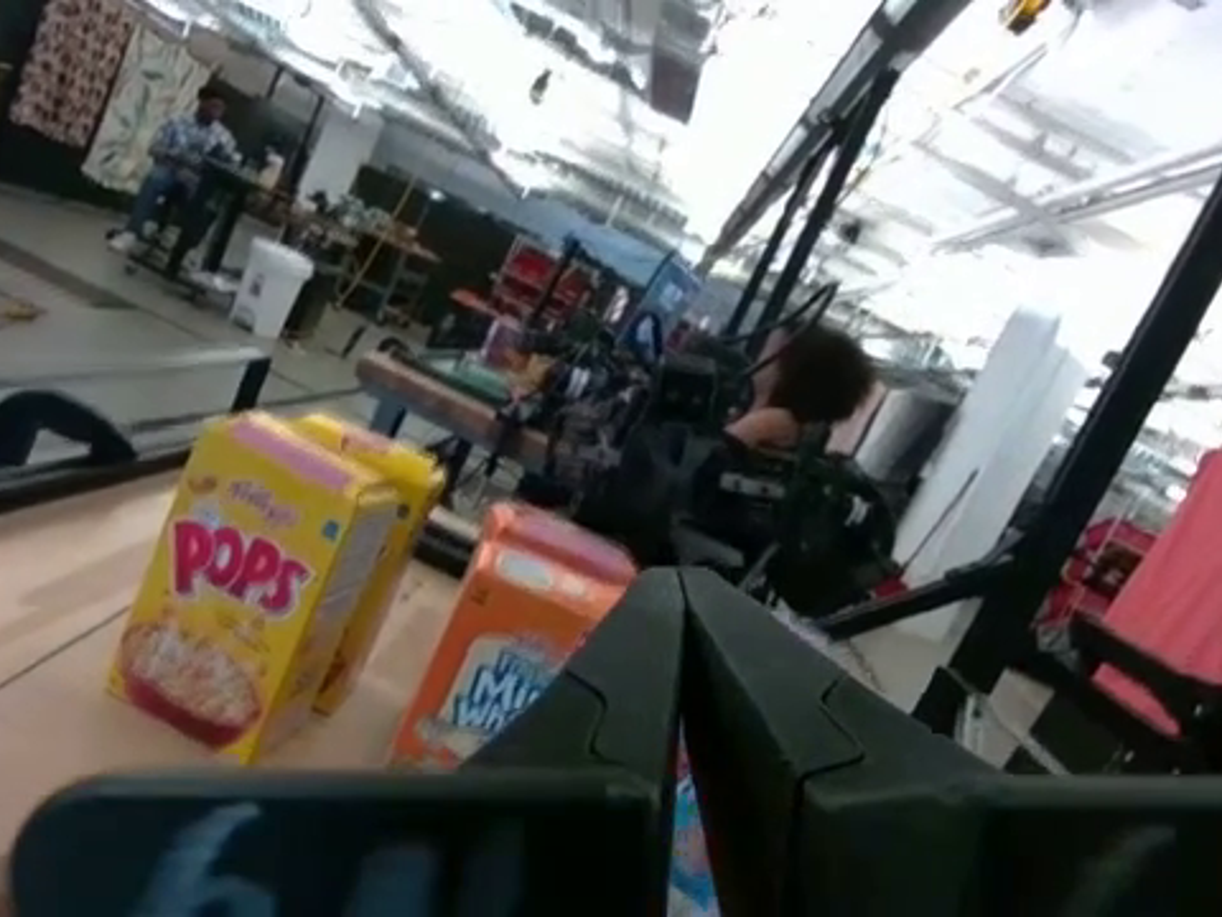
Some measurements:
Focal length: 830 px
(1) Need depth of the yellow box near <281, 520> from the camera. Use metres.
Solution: Maybe 0.322 metres.
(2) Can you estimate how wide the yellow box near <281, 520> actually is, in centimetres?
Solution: Around 8.0 centimetres across.
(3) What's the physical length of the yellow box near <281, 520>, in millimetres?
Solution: It's about 131 millimetres long.
